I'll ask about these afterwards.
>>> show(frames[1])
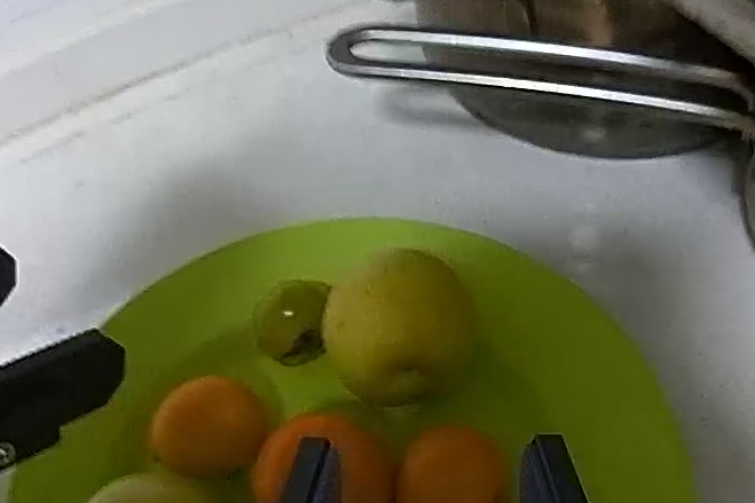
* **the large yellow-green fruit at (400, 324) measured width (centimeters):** 4.8
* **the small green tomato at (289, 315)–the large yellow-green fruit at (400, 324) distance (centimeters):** 4.7
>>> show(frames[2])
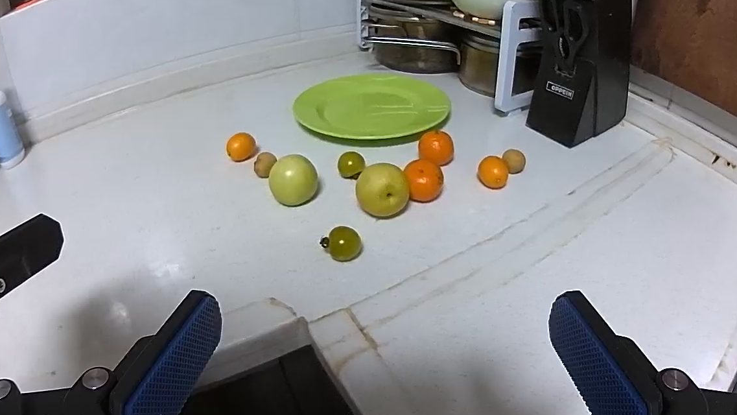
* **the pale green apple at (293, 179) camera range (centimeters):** 37.6
